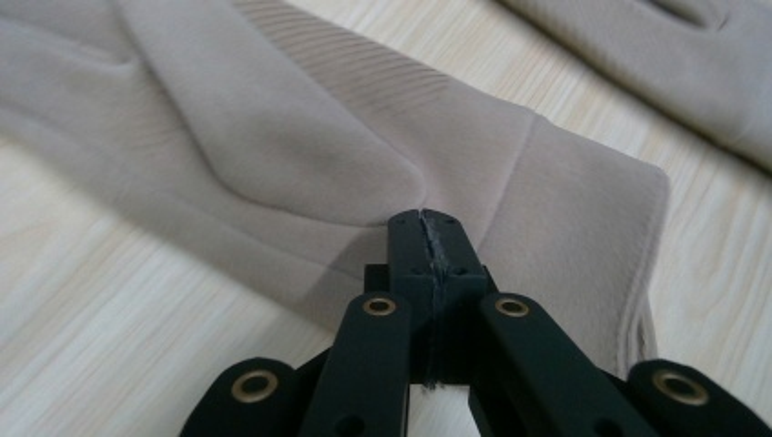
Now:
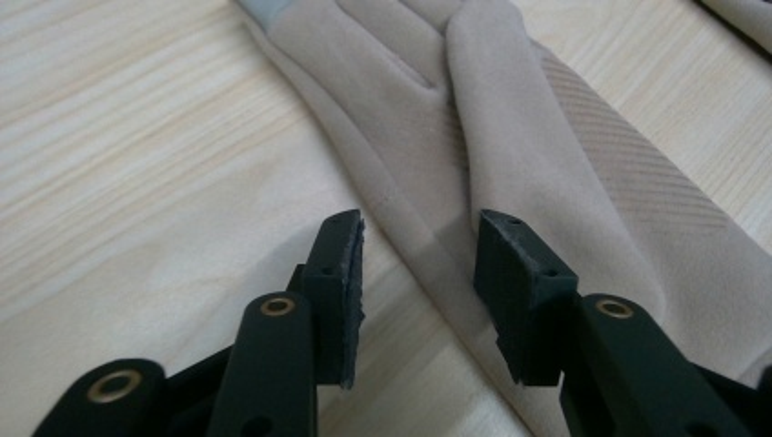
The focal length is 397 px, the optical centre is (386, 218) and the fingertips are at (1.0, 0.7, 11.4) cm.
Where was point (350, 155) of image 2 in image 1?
[67, 162]
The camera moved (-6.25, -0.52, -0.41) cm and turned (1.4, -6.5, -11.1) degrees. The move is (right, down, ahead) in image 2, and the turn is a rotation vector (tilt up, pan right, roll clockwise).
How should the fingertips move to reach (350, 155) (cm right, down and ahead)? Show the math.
Same point in image 1: (67, 162)
Lens distortion: small
Corrected for the turn = (67, 162) rotated by (-1.4, 6.5, 11.1) degrees = (150, 124)
Disparity in x = 150 − 350 = -200 px
Pixels from centre = 150 − 386 = -236 px
Depth = (focal length × move right − pixels from centre × move ahead) / disparity = (397 × (-6.25) − (-236) × (-0.41)) / (-200) = (-2481.25 − 96.76) / (-200) = -2578.01 / (-200) = 12.9 cm
Right of the camera = (x − centre x) × depth / focal length = (350 − 386) × 12.9 / 397 = -1.2 cm
Down from the camera = (y − centre y) × depth / focal length = (155 − 218) × 12.9 / 397 = -2.0 cm
From the fingertips = (right, down, depth) − fingertips = (-1.2, -2.0, 12.9) − (1.0, 0.7, 11.4) = (-2.2, -2.7, 1.5) cm
Between the fingers? no
